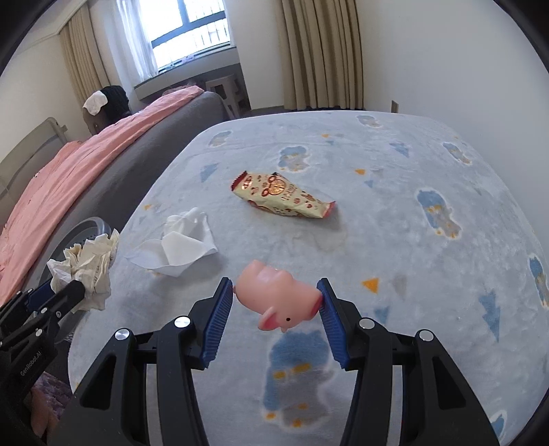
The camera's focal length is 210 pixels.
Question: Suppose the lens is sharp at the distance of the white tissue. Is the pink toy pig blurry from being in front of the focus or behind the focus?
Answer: In front of the focus.

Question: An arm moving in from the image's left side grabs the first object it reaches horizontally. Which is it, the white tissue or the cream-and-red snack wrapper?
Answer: The white tissue.

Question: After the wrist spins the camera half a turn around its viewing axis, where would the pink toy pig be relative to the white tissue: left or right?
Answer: Left.

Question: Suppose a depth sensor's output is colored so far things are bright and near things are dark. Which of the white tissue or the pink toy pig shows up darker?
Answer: The pink toy pig.

